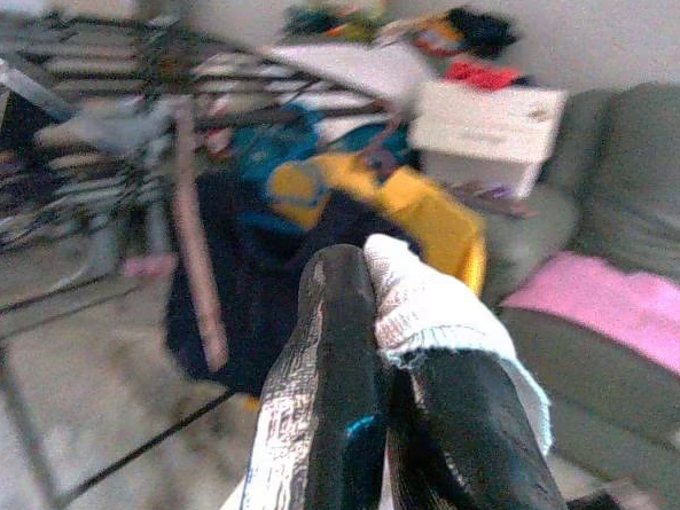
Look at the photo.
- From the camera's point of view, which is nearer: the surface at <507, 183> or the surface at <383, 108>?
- The surface at <383, 108>.
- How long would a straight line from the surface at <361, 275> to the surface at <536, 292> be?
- About 995 mm.
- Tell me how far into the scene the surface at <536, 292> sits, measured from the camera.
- About 983 mm.
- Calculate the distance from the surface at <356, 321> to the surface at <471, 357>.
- About 17 mm.
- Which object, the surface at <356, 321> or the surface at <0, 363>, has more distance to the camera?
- The surface at <0, 363>.
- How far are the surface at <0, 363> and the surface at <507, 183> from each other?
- About 1123 mm.
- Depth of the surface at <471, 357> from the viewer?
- About 64 mm.
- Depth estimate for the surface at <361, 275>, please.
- About 81 mm.
